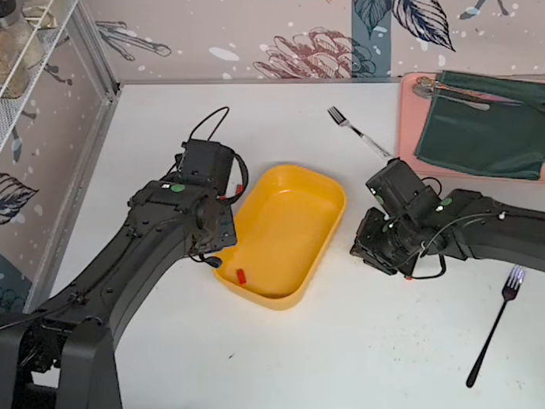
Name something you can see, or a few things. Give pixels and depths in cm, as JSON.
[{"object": "purple black fork", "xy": [518, 277], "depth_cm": 92.9}, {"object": "silver fork", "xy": [335, 115], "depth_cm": 116.6}, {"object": "dark green cloth", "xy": [512, 142], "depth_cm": 112.4}, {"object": "clear spice jar", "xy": [41, 2], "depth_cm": 85.7}, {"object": "dark spoon on cloth", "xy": [459, 94], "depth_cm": 120.9}]
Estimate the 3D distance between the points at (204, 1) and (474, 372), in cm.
83.8
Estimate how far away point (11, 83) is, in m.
0.76
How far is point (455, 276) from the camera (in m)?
0.95
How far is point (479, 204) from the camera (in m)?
0.68
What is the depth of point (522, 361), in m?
0.86
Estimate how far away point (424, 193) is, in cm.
75.0
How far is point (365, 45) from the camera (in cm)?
122.9
